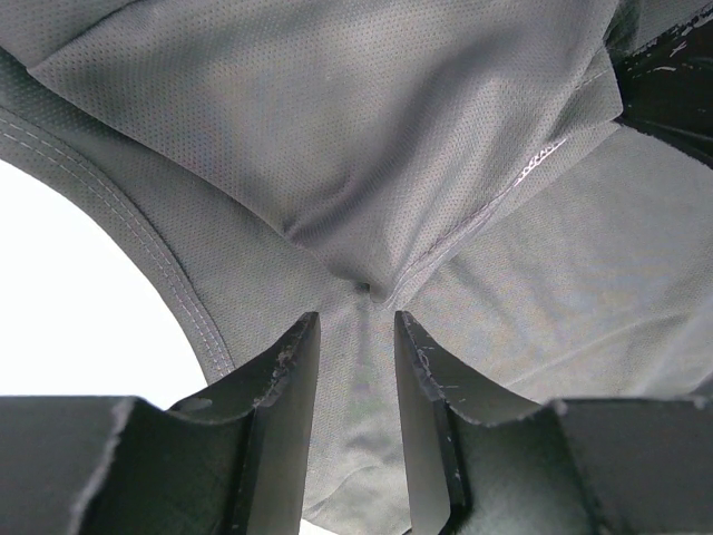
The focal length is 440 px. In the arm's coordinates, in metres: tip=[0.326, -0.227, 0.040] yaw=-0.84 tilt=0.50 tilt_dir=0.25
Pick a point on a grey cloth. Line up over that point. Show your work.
Grey cloth: pixel (354, 162)
Spot straight below the gripper: (336, 283)
Gap right in the image ≈ 0.007 m
Gap up in the image ≈ 0.047 m
Image right, in the arm's axes = (cos(yaw), sin(yaw)) = (cos(-0.84), sin(-0.84)) = (0.667, -0.745)
Image up, in the arm's axes = (-sin(yaw), cos(yaw)) = (0.745, 0.667)
Move = gap right · image right + gap up · image up = 0.007 · (0.667, -0.745) + 0.047 · (0.745, 0.667) = (0.040, 0.026) m
New position = tip + move = (0.326, -0.227) + (0.040, 0.026) = (0.366, -0.201) m
Length of the move = √(0.040² + 0.026²) = 0.048 m
Lined up before the move (within 0.02 m)? 0.048 ≥ 0.02, so no
